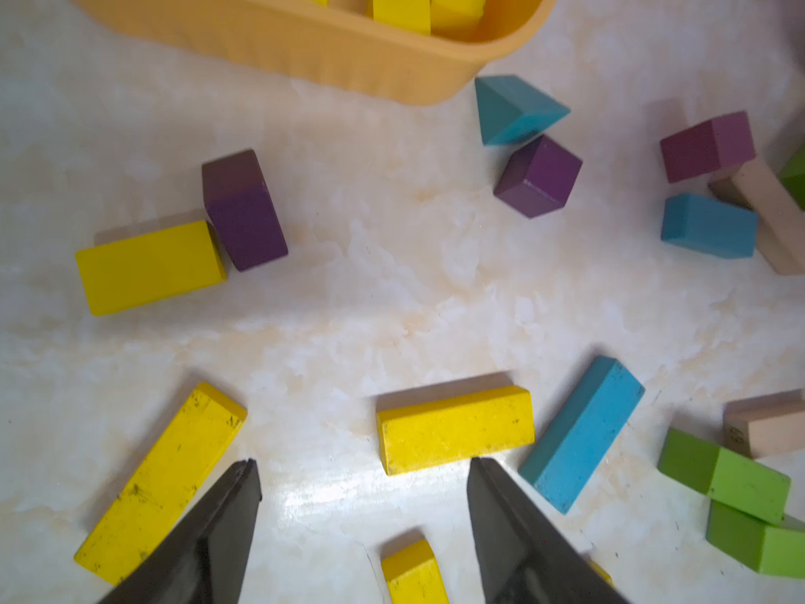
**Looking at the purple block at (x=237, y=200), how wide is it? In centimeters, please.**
3.0 cm.

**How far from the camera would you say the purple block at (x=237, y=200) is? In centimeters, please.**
15.7 cm.

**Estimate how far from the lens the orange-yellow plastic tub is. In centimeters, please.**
15.1 cm.

